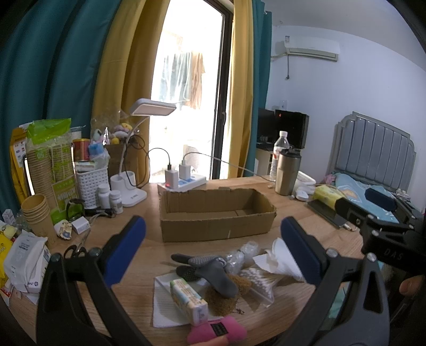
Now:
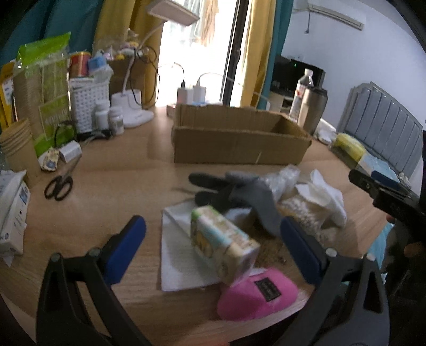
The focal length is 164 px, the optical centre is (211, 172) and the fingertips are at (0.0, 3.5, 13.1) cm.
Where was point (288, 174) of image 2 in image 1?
[248, 249]
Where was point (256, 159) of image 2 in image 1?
[227, 235]
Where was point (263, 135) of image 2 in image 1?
[230, 219]
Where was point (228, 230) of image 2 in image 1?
[189, 294]
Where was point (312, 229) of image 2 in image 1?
[264, 290]
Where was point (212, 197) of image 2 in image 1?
[187, 270]
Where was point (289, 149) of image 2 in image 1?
[256, 223]
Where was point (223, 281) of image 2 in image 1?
[190, 323]
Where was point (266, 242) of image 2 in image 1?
[222, 300]
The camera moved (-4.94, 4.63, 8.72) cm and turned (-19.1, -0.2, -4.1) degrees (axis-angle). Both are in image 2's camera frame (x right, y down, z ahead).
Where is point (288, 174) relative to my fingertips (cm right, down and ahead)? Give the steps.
Same point in image 1: (248, 249)
Lens distortion: too large to triangulate
Depth: about 21.6 cm
Right of the camera: about 11.0 cm
Down from the camera: about 0.3 cm
From the fingertips = (right, down, depth) - fingertips = (11.0, 0.3, 21.6) - (0.0, 3.5, 13.1) = (11.0, -3.2, 8.5) cm
Would the fingertips close on that exact spot? no
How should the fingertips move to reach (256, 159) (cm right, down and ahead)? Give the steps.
Same point in image 1: (227, 235)
Lens distortion: small
Without the rotation = (227, 235) rotated by (19.1, 0.2, 4.1) degrees = (224, 178)
Shift in x = 224 - 256 = -32 px
Pixels from centre = 224 - 211 = 13 px
Depth = (focal length * move right - pixels from centre * move ahead) / shift = (164 * (-4.94) - 13 * 8.72) / (-32) = (-810.16 - 113.36) / (-32) = -923.52 / (-32) = 28.9 cm
Right of the camera: about 8.2 cm
Down from the camera: about -2.4 cm
From the fingertips = (right, down, depth) - fingertips = (8.2, -2.4, 28.9) - (0.0, 3.5, 13.1) = (8.2, -5.9, 15.8) cm
Would the fingertips close on that exact spot? no
